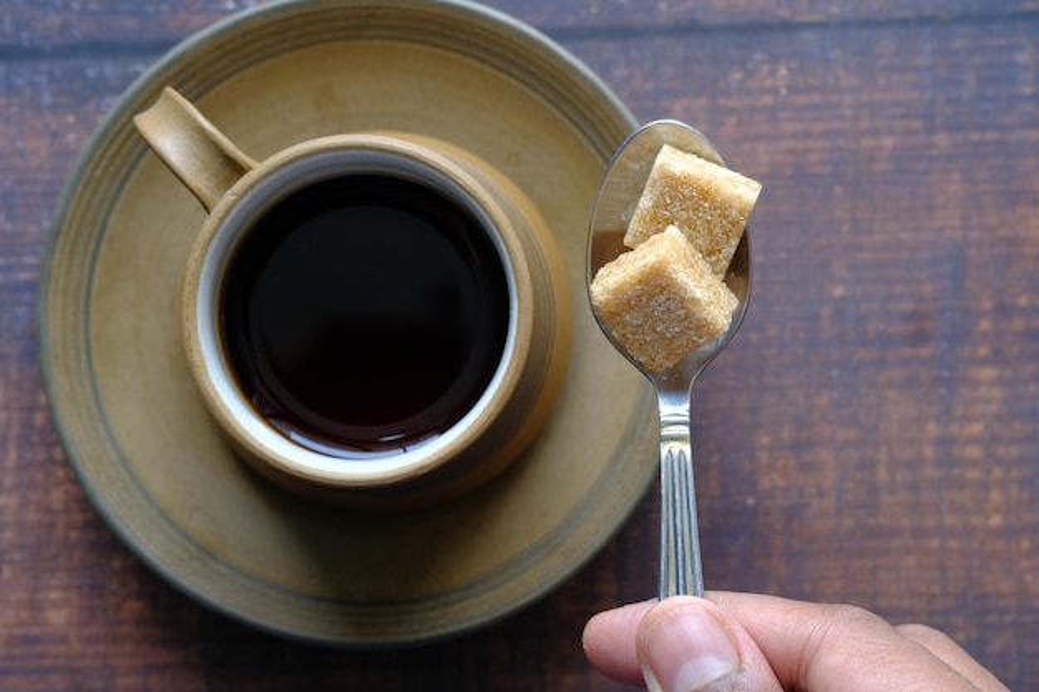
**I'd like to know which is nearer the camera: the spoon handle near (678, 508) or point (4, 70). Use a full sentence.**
Of the spoon handle near (678, 508) and point (4, 70), the shallower in depth is the spoon handle near (678, 508).

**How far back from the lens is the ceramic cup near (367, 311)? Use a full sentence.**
The ceramic cup near (367, 311) sits 379 mm from the camera.

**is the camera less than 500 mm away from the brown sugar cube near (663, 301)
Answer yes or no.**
yes

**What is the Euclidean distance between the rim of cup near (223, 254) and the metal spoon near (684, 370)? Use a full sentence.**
A string stretched from the rim of cup near (223, 254) to the metal spoon near (684, 370) would measure 94 mm.

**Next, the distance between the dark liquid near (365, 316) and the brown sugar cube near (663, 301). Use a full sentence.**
The vector from the dark liquid near (365, 316) to the brown sugar cube near (663, 301) has a length of 66 mm.

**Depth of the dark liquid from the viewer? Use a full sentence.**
The depth at the dark liquid is 379 mm.

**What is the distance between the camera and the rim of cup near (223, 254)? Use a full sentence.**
In camera coordinates, the rim of cup near (223, 254) has a depth of 353 mm.

